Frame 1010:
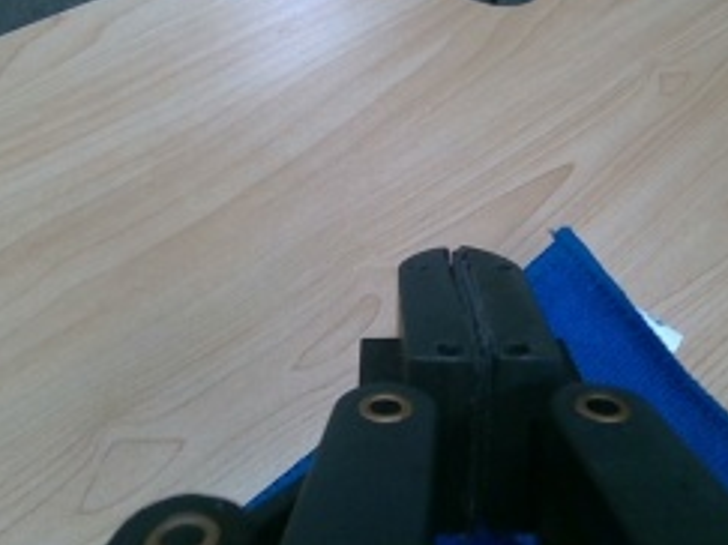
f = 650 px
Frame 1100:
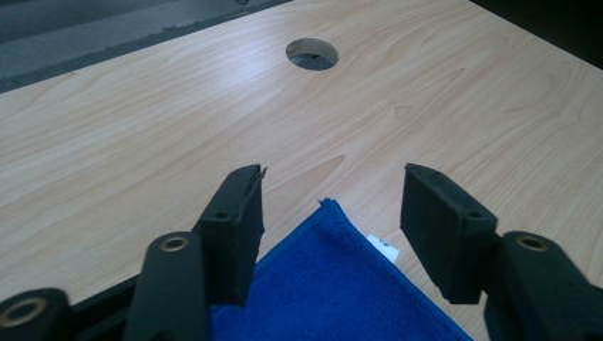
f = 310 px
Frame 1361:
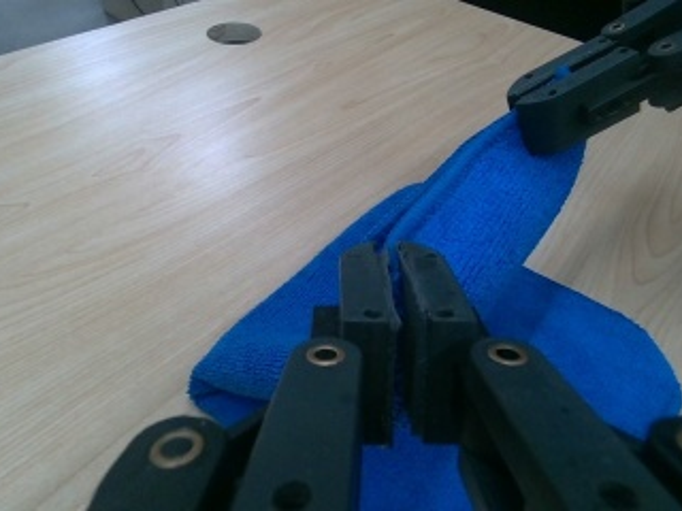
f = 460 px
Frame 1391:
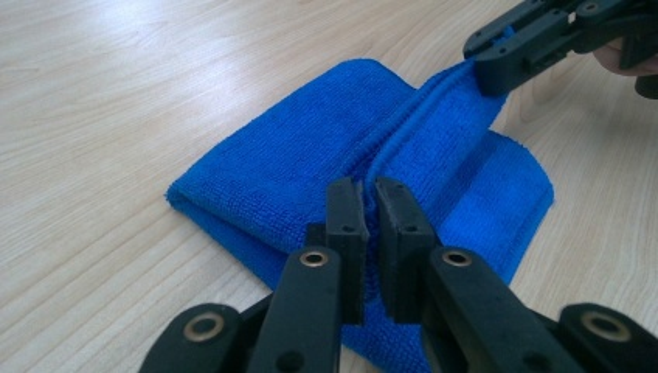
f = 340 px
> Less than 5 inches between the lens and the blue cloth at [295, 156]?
no
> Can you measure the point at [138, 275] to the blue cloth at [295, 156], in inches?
3.5
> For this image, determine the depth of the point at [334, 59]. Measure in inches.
10.3
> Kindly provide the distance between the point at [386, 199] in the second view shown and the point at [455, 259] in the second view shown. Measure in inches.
5.3
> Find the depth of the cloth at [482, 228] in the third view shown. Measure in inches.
5.7
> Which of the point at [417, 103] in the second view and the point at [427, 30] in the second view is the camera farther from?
point at [427, 30] in the second view
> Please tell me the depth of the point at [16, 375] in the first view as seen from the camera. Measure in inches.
7.6
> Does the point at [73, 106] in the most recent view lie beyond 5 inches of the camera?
yes
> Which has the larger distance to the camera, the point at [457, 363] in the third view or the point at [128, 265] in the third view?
point at [128, 265] in the third view
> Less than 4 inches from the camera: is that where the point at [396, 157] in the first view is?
no
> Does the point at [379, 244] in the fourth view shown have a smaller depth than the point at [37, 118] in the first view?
yes
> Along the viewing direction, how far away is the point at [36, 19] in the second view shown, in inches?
46.7
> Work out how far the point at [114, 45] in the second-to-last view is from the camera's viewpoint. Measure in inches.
15.3
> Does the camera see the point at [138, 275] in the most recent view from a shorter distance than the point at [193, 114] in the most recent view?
yes
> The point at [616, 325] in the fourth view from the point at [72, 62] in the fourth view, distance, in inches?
12.2
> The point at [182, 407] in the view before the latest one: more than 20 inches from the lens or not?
no
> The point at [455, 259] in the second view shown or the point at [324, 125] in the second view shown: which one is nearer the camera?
point at [455, 259] in the second view shown
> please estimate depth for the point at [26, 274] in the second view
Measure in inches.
6.1
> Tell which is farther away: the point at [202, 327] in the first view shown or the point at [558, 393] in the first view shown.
point at [202, 327] in the first view shown
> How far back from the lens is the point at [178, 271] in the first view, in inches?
8.5
